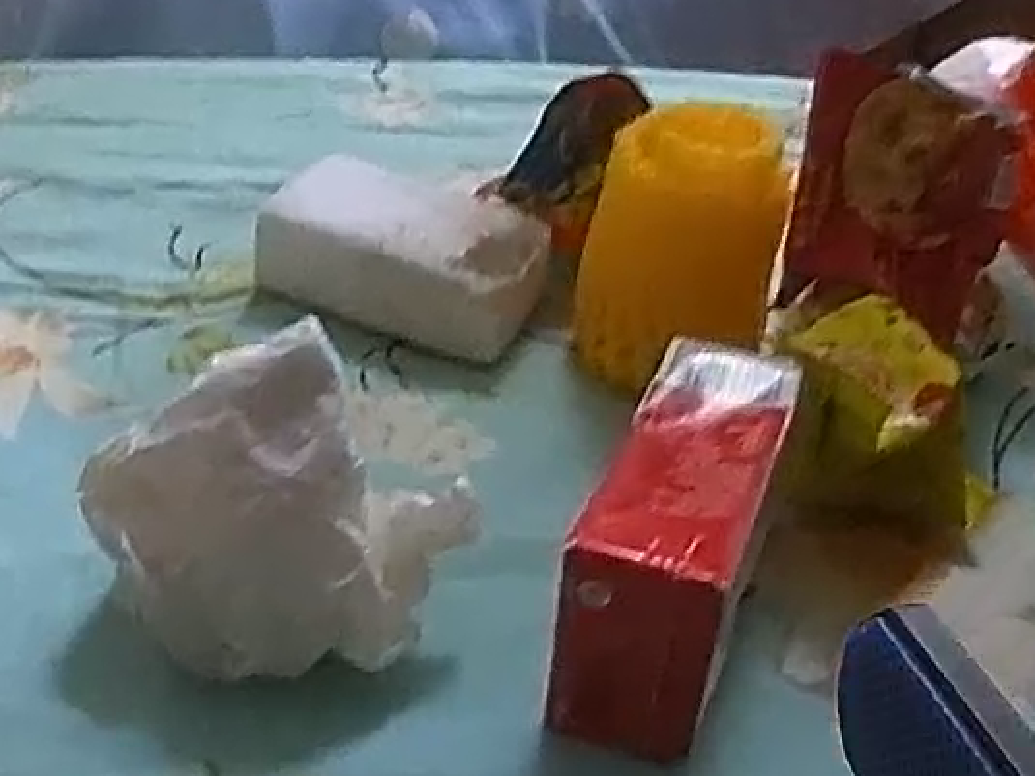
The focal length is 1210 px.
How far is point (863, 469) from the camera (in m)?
0.279
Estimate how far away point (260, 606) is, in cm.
23.9
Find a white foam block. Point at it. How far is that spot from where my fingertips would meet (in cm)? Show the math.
Where the fingertips would meet: at (345, 594), depth ≈ 13.1 cm
White foam block: at (424, 266), depth ≈ 35.3 cm
Forward = object depth - fingertip depth = 35.3 - 13.1 = 22.2 cm
Right of the fingertips ≈ 2.3 cm
Down from the fingertips ≈ -3.9 cm
Straight-line distance = √(forward² + right² + down²) = √(22.2² + 2.3² + (-3.9)²) = 22.7 cm
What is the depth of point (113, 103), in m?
0.533
